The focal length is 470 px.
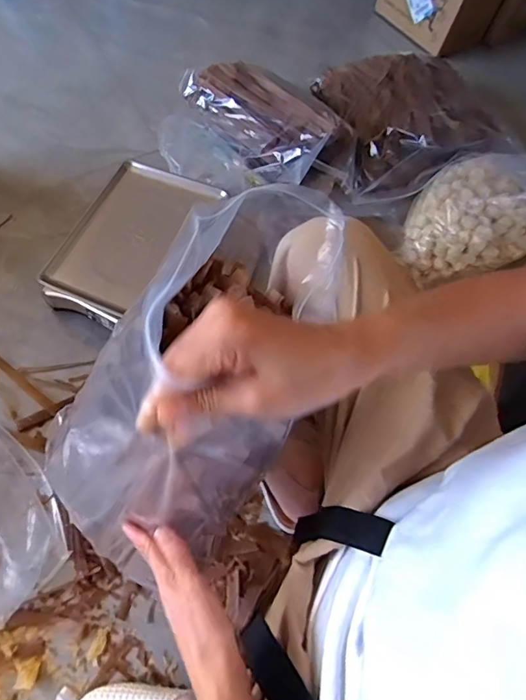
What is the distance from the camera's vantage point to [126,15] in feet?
4.099

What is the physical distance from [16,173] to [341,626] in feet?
3.374

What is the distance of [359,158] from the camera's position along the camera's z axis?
3.244 ft

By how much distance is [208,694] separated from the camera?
1.184 feet

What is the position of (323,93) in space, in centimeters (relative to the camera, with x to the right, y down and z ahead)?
(14.7, -62.9, 109.7)

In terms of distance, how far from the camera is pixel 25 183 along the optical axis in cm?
96.0

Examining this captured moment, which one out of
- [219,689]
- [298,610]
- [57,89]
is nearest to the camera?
[219,689]

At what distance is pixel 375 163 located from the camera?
1.013 metres

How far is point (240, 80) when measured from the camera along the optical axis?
950 mm

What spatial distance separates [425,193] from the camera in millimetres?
922

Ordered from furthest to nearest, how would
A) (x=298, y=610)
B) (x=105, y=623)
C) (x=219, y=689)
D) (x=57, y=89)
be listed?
(x=57, y=89) > (x=105, y=623) > (x=298, y=610) > (x=219, y=689)

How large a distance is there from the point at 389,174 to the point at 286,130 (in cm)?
23.7

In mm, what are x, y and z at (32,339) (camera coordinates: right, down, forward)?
(-437, -22, 845)

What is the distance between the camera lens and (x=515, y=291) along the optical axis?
14.69 inches

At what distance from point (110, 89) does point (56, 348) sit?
2.570 ft

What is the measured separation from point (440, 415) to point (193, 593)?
27.1 centimetres

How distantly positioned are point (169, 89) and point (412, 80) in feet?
2.021

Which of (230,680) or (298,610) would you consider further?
(298,610)

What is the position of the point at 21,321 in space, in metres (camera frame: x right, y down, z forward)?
(-0.475, -0.058, 0.872)

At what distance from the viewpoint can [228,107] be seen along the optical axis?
37.16 inches

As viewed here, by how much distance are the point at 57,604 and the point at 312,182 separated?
90.3cm

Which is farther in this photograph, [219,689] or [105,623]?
[105,623]

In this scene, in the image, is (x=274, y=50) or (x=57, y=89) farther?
(x=274, y=50)
